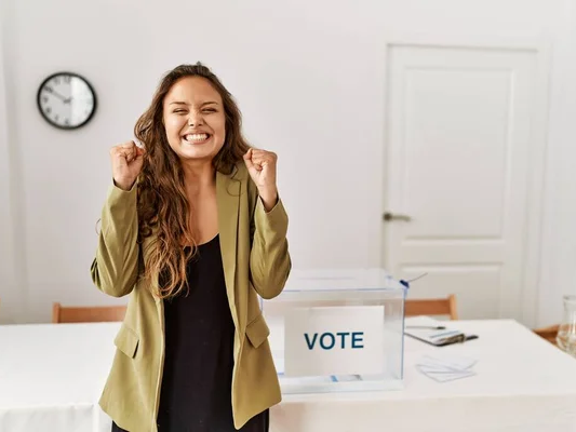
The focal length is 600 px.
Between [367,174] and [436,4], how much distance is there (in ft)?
3.22

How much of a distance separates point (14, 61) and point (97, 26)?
43cm

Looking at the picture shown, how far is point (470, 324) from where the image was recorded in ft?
7.00

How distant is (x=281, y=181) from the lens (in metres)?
3.19

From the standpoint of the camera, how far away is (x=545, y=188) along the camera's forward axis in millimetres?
3431

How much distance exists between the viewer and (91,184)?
3.06 m

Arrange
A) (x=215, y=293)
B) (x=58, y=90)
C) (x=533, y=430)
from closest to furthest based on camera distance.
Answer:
(x=215, y=293) → (x=533, y=430) → (x=58, y=90)

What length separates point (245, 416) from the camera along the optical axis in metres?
1.18

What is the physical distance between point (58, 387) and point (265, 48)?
82.2 inches

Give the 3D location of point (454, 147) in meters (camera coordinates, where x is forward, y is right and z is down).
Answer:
(3.35, 0.94, -0.39)

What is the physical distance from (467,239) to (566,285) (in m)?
0.59

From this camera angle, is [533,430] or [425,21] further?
[425,21]

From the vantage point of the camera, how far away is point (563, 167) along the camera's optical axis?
3320mm

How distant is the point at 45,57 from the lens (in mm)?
2960

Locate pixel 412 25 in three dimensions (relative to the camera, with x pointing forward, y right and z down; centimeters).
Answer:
(320, 67, -103)

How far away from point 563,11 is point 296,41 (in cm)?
152

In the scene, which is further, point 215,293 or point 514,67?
point 514,67

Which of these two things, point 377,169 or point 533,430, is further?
point 377,169

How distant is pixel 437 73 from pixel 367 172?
0.67 meters

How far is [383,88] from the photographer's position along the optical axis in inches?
126

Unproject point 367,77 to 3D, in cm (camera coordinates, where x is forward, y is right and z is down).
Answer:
(319, 43, -74)

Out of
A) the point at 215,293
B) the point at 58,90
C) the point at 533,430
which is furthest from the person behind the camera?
the point at 58,90

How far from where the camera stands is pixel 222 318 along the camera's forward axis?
46.8 inches
